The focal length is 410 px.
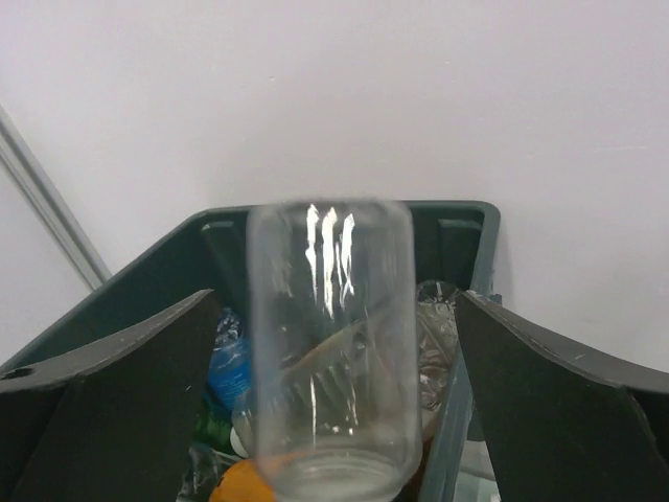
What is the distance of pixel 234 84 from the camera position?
0.357m

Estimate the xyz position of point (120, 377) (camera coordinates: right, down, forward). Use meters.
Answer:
(-0.045, 0.025, 0.084)

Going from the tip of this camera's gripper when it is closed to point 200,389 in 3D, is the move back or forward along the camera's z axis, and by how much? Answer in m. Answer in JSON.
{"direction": "back", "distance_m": 0.020}

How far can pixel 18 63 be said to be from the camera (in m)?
0.447

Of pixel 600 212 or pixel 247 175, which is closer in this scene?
pixel 600 212

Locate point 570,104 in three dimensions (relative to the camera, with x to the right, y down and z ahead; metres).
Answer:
(0.151, -0.098, 0.265)

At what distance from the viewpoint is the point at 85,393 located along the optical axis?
0.073 meters

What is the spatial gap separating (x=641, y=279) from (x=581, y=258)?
0.044 metres

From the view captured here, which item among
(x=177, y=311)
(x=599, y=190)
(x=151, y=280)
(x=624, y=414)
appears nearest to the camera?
(x=624, y=414)

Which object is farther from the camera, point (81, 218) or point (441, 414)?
point (81, 218)

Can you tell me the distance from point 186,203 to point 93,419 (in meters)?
0.425

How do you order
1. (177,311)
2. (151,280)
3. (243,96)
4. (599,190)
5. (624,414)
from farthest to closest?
1. (151,280)
2. (243,96)
3. (599,190)
4. (177,311)
5. (624,414)

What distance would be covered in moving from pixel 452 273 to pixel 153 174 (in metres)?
0.347

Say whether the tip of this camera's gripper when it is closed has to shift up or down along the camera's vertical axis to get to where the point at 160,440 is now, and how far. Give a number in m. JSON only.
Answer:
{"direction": "down", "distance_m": 0.030}

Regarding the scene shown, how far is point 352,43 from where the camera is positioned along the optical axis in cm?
29.9

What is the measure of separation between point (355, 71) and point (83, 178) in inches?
15.95

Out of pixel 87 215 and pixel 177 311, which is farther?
pixel 87 215

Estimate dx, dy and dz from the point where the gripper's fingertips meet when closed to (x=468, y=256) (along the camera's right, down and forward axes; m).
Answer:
(0.106, -0.015, 0.180)

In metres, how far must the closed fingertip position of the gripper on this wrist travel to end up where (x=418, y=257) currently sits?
0.223

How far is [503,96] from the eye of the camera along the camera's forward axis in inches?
10.98

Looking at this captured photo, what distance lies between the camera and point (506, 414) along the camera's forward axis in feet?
0.344

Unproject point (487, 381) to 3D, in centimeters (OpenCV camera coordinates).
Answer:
(4.3, 3.7, 11.8)

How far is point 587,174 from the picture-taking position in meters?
0.283

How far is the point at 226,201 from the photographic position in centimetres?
44.3

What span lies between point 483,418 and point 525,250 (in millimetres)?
243

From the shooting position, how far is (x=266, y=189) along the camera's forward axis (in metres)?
0.410

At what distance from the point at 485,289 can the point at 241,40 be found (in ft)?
0.894
